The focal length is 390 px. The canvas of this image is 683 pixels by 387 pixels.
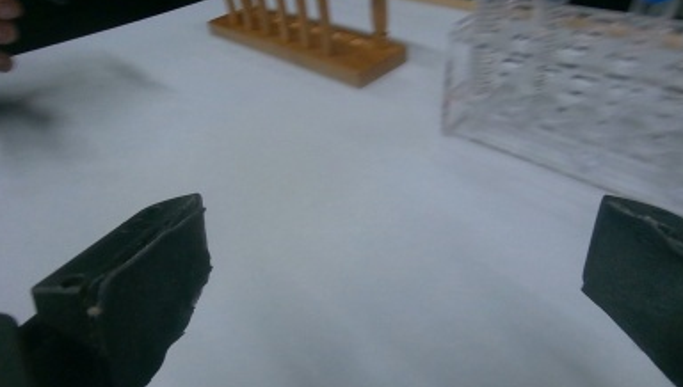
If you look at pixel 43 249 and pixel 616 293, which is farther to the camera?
pixel 43 249

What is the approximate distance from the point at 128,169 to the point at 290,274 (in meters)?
0.158

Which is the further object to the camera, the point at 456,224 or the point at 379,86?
the point at 379,86

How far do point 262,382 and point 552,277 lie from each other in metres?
0.134

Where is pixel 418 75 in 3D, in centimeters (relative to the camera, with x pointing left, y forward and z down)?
(-6.7, 33.0, -10.2)

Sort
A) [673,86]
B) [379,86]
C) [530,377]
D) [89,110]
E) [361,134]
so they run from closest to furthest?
[530,377] < [673,86] < [361,134] < [379,86] < [89,110]

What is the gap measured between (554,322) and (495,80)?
13.6cm

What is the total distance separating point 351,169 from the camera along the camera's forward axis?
247 mm

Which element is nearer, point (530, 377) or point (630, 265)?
point (630, 265)

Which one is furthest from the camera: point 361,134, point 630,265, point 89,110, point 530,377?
point 89,110

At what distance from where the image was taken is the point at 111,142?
0.991 feet

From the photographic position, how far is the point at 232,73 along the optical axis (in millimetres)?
373

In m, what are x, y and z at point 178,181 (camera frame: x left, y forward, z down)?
(0.106, 0.255, -0.008)

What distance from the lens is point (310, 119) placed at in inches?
11.60

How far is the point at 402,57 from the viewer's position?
34.0 centimetres

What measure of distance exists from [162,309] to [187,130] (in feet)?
0.845

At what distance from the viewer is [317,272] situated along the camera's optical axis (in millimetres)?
190

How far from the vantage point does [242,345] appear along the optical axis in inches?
6.56

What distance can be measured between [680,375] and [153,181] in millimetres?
268

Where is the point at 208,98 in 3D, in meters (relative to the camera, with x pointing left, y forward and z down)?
(0.115, 0.339, -0.083)

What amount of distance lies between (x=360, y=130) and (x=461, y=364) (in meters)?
0.173

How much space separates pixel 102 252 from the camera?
0.213 ft

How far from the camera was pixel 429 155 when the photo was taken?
248mm
